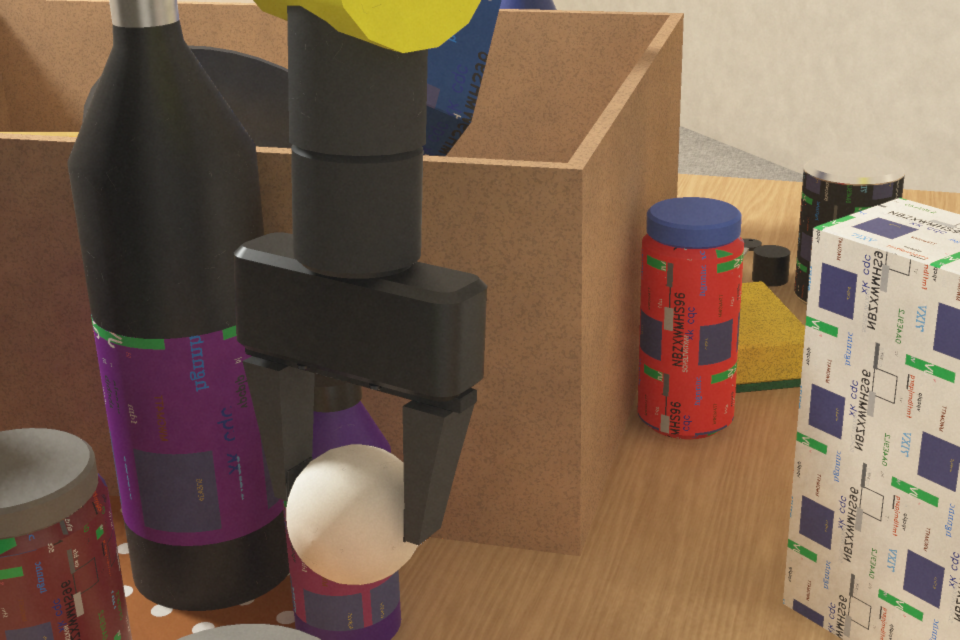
Input: What's the camera's distance to the cap seen at (771, 265)? Roughly is fine. Answer in a sentence.
Output: The cap seen at (771, 265) appears at a camera distance of 41 inches.
Input: Quick one: the jar seen at (690, 316) nearer the lens than the bottle seen at (175, 316)?
Output: no
Input: Camera-to-ball seen at (350, 515) range? Roughly is fine. Answer in a sentence.
Output: From where the picture was taken, the ball seen at (350, 515) is about 20 inches away.
Input: Could you estimate how far the point at (326, 265) is from the camera? Roughly is fine. Answer in a sentence.
Output: From the viewpoint of this photo, the point at (326, 265) is 19 inches away.
Input: Quick one: how much further out is the point at (229, 599) than the point at (924, 553)? Roughly is fine. Answer in a sentence.
Output: The point at (229, 599) sits deeper in the scene than the point at (924, 553), by 4 inches.
